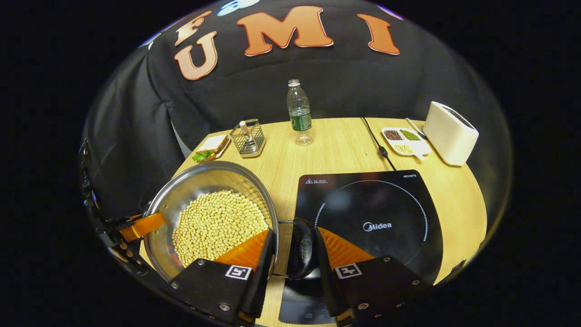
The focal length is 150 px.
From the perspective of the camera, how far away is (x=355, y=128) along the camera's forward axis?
15.13 inches

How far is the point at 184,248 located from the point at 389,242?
1.122 feet

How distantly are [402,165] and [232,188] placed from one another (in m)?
0.357

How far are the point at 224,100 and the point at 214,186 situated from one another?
1.713 ft

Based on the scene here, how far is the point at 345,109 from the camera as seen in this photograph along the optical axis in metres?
0.522

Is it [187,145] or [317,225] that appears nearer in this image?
[317,225]

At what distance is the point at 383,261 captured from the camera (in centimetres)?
5.9

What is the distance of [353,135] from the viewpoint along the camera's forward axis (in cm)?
35.8

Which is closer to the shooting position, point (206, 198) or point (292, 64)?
point (206, 198)

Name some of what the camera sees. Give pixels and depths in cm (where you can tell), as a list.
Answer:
- black induction cooktop (377, 217): 15.9 cm
- wooden table (336, 145): 33.6 cm
- wire holder (247, 138)
- white toaster (449, 131)
- water bottle (298, 113)
- plate (223, 148): 42.0 cm

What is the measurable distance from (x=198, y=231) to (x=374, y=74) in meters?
0.744

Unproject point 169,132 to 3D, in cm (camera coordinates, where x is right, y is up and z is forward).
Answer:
(-73.4, 23.6, 61.8)

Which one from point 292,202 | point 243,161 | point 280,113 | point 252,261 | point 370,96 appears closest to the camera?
point 252,261

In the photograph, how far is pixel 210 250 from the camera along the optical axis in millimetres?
181

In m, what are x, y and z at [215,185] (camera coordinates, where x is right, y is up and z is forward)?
(-0.154, -0.044, 0.266)

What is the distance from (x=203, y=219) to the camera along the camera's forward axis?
0.229m

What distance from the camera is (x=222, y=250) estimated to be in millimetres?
178

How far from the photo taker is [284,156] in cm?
33.8
